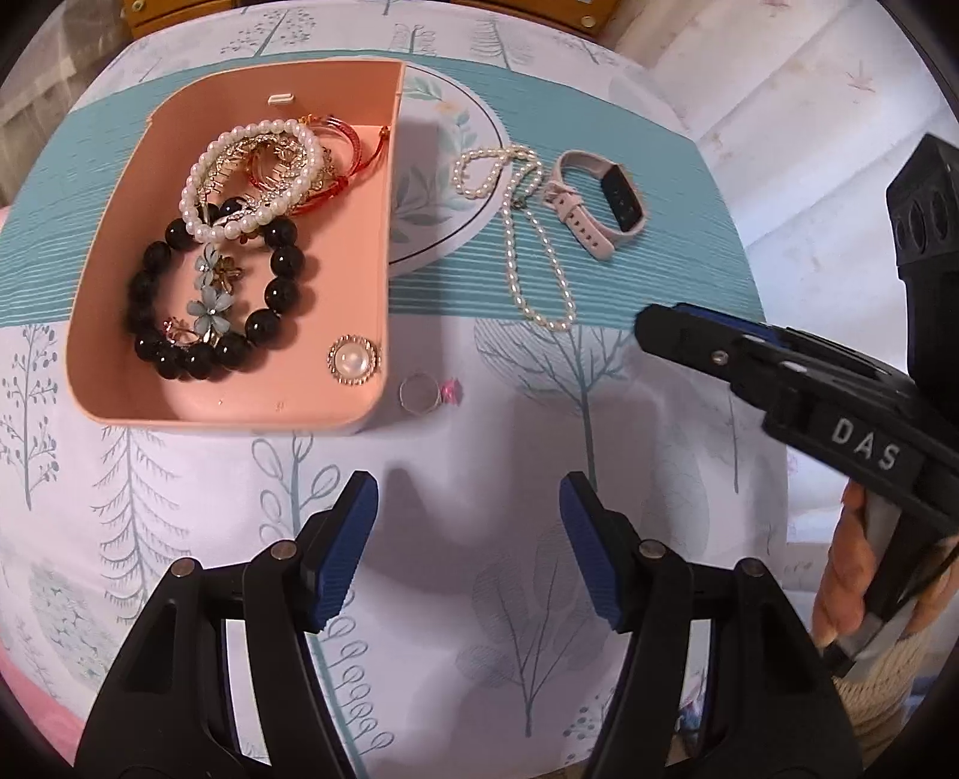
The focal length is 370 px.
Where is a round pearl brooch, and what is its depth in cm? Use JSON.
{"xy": [354, 359], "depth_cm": 13.5}
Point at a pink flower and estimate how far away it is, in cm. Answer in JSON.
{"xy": [429, 393], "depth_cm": 14.2}
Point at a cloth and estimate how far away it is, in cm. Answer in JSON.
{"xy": [510, 628], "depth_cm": 13.0}
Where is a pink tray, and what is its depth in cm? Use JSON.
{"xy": [228, 419], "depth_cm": 11.8}
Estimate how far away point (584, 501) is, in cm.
9.3
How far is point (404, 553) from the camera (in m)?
0.13
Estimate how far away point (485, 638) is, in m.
0.13
